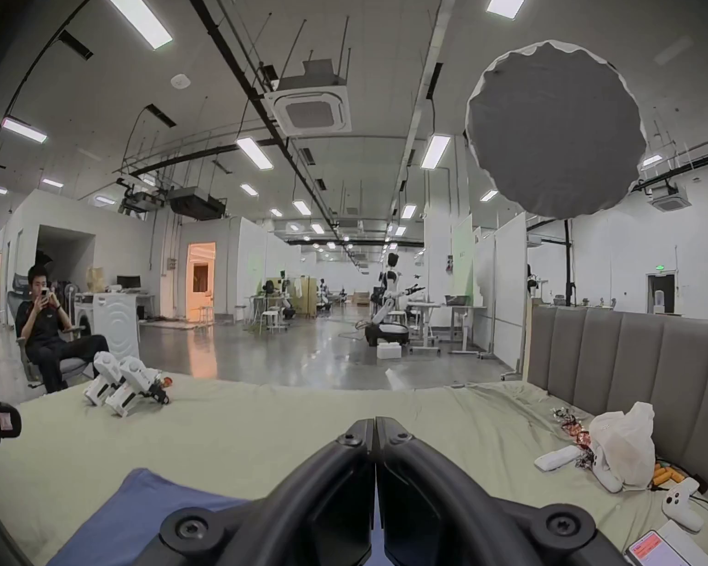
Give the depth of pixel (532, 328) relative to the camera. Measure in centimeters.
Estimated at 93.3 cm.
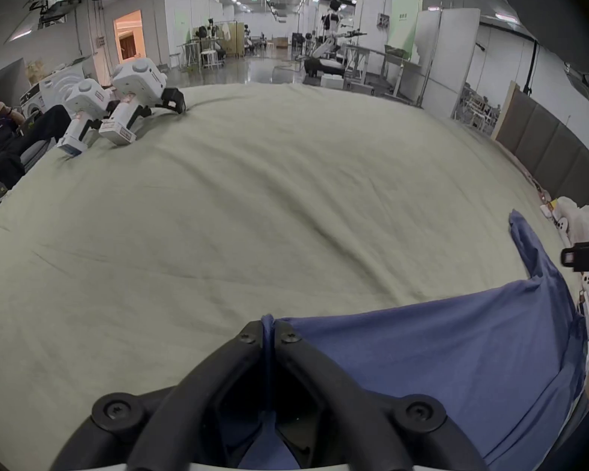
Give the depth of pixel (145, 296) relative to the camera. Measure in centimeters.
Estimated at 14.9 cm.
